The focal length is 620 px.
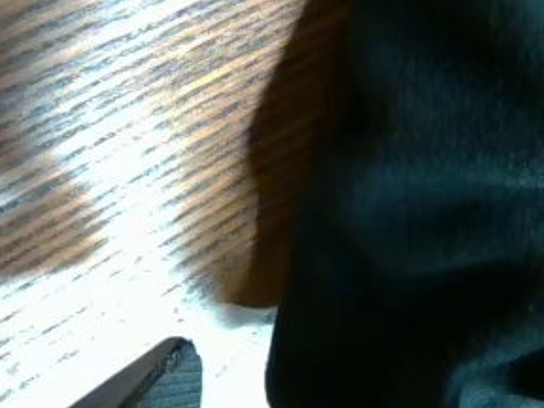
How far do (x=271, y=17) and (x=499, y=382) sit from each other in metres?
0.08

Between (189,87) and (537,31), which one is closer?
(537,31)

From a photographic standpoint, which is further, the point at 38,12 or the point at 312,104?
the point at 312,104

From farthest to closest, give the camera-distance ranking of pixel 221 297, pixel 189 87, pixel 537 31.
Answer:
1. pixel 221 297
2. pixel 189 87
3. pixel 537 31

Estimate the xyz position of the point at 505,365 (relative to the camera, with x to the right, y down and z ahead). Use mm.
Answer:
(42, 29, 106)

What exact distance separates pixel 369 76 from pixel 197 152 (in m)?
0.03

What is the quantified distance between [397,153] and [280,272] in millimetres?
44

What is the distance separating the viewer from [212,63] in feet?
0.35

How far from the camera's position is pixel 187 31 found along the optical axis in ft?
0.34

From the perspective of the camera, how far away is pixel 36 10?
0.305ft

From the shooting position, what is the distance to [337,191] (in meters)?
0.11

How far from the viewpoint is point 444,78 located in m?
0.10

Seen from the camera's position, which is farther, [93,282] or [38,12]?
[93,282]

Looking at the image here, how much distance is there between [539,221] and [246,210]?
0.06 meters

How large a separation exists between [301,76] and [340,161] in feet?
0.06

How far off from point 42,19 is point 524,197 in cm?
7.9

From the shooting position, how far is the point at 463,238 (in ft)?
0.34

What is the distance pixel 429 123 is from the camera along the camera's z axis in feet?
0.32

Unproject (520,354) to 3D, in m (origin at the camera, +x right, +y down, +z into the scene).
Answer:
(0.044, 0.027, 0.104)

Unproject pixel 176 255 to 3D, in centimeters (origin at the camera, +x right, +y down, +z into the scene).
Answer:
(-1.7, 0.9, 12.0)

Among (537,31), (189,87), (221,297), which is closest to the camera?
(537,31)

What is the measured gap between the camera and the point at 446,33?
0.307 ft

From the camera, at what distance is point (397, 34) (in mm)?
98
